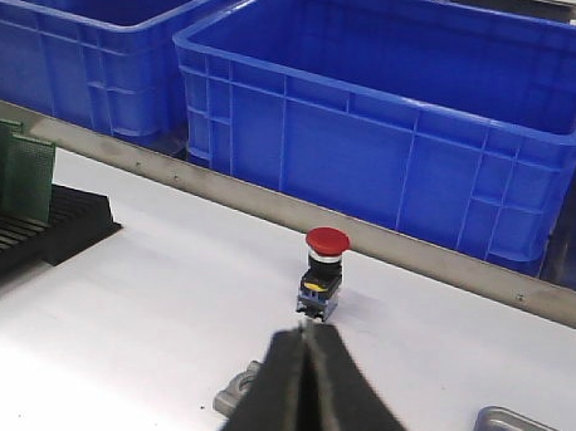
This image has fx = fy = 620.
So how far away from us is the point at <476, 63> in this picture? Around 82.0 centimeters
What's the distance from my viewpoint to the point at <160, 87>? Around 75.3 centimeters
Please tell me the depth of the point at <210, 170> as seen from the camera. Around 71.9 centimeters
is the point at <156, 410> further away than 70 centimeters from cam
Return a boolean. False
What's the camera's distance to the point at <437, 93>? Around 86.1 centimeters
